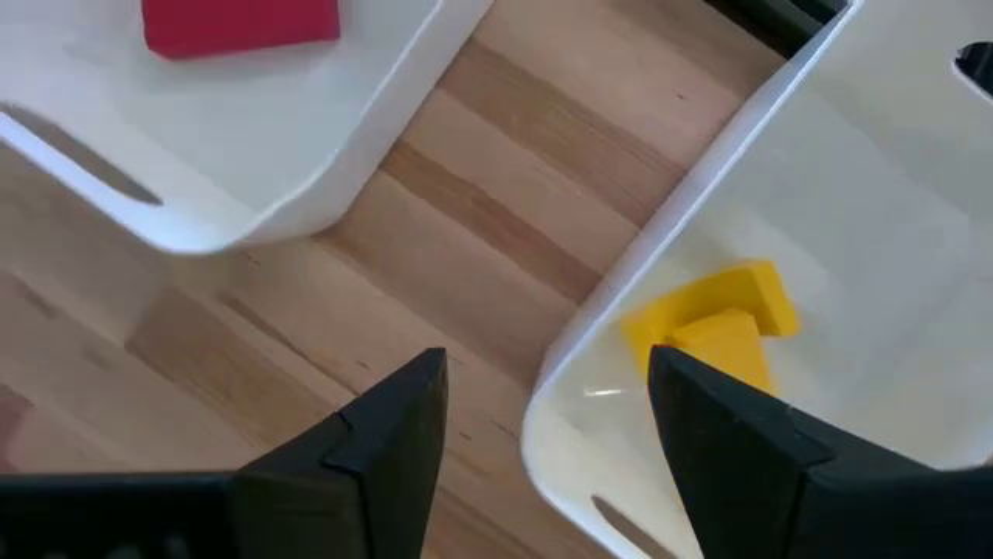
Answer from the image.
In the direction the gripper is pointing, how far off is the red block at 194,28? I need it in millimeters. 134 millimetres
Find the left/right offset of the red block at 194,28 relative to the tips of the gripper. I need it in millimeters. Left by 140 millimetres
